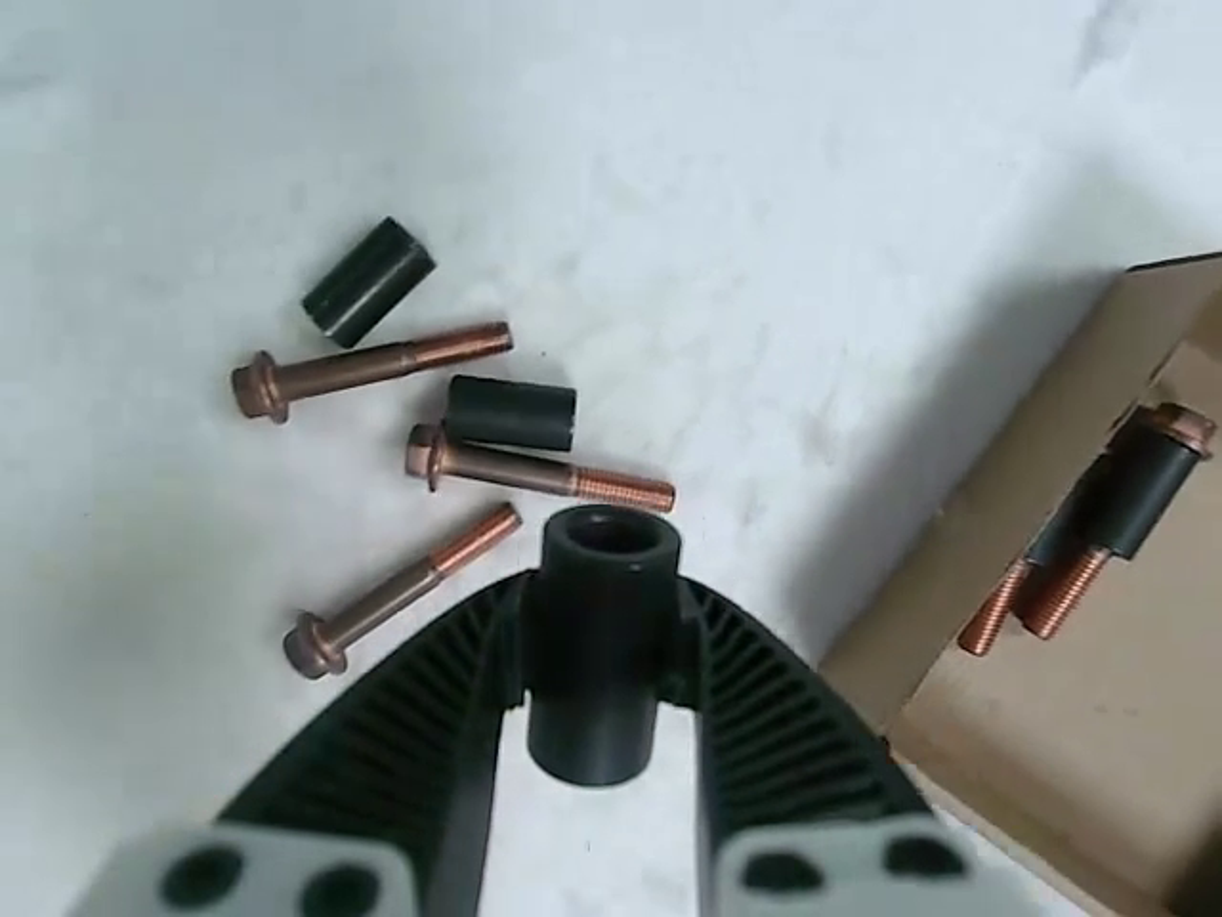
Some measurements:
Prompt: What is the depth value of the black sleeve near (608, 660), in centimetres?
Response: 12.1 cm

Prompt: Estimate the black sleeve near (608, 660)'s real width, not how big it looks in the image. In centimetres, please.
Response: 2.6 cm

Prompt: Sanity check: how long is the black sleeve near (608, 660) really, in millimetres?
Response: 42 mm

